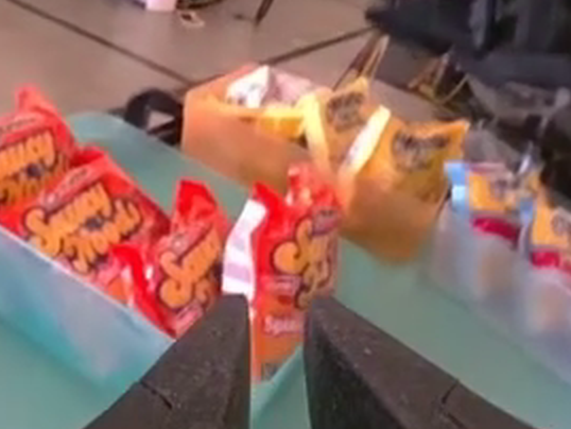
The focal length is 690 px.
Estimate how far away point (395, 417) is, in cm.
6.7
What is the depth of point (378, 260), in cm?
59.9
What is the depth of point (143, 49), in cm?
341.8
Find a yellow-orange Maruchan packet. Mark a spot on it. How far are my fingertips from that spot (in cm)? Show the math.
Where the fingertips would meet: pixel (279, 325), depth ~ 11.0 cm
Yellow-orange Maruchan packet: pixel (402, 151), depth ~ 61.5 cm
Forward = object depth - fingertip depth = 61.5 - 11.0 = 50.5 cm
Right of the fingertips ~ 15.6 cm
Down from the fingertips ~ -6.6 cm
Distance = sqrt(forward**2 + right**2 + down**2) = sqrt(50.5**2 + 15.6**2 + (-6.6)**2) = 53.3 cm
